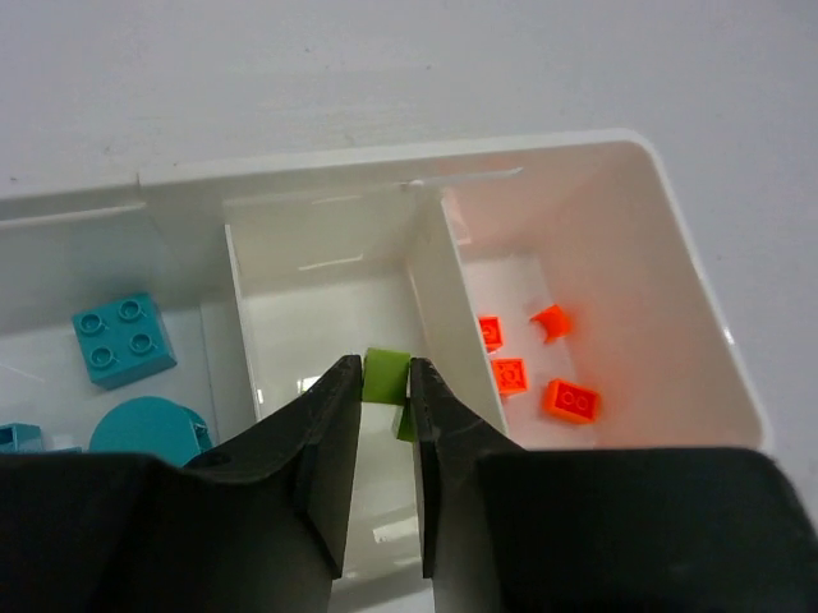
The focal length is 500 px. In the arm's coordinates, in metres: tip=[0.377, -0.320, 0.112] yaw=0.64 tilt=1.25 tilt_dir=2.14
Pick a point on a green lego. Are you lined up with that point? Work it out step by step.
Green lego: pixel (385, 367)
Where the gripper would land if lowered vertically: (392, 368)
Gap right in the picture ≈ -0.003 m
Gap up in the picture ≈ 0.000 m
Picture right, in the arm's axes = (cos(yaw), sin(yaw)) = (cos(0.64), sin(0.64)) = (0.802, 0.597)
Picture up, in the arm's axes = (-sin(yaw), cos(yaw)) = (-0.597, 0.802)
Move = gap right · picture right + gap up · picture up = -0.003 · (0.802, 0.597) + 0.000 · (-0.597, 0.802) = (-0.002, -0.002) m
Target = tip + move = (0.377, -0.320) + (-0.002, -0.002) = (0.375, -0.322) m
Length of the move = √((-0.002)² + (-0.002)²) = 0.003 m
Lined up (within 0.02 m)? 0.003 < 0.02, so yes
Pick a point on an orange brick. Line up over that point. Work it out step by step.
Orange brick: pixel (509, 370)
Where the gripper would land if lowered vertically: (392, 368)
Gap right in the picture ≈ 0.069 m
Gap up in the picture ≈ 0.020 m
Picture right, in the arm's axes = (cos(yaw), sin(yaw)) = (cos(0.64), sin(0.64)) = (0.802, 0.597)
Picture up, in the arm's axes = (-sin(yaw), cos(yaw)) = (-0.597, 0.802)
Move = gap right · picture right + gap up · picture up = 0.069 · (0.802, 0.597) + 0.020 · (-0.597, 0.802) = (0.043, 0.057) m
Target = tip + move = (0.377, -0.320) + (0.043, 0.057) = (0.420, -0.263) m
Length of the move = √(0.043² + 0.057²) = 0.071 m
Lined up already (within 0.02 m)? 0.071 ≥ 0.02, so no
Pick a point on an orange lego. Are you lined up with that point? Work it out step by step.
Orange lego: pixel (575, 402)
Where the gripper would land if lowered vertically: (392, 368)
Gap right in the picture ≈ 0.107 m
Gap up in the picture ≈ 0.008 m, ignoring height (the point only appears below the landing spot because of the viewpoint)
Picture right, in the arm's axes = (cos(yaw), sin(yaw)) = (cos(0.64), sin(0.64)) = (0.802, 0.597)
Picture up, in the arm's axes = (-sin(yaw), cos(yaw)) = (-0.597, 0.802)
Move = gap right · picture right + gap up · picture up = 0.107 · (0.802, 0.597) + 0.008 · (-0.597, 0.802) = (0.081, 0.070) m
Target = tip + move = (0.377, -0.320) + (0.081, 0.070) = (0.458, -0.250) m
Length of the move = √(0.081² + 0.070²) = 0.107 m
Lined up (within 0.02 m)? 0.107 ≥ 0.02, so no
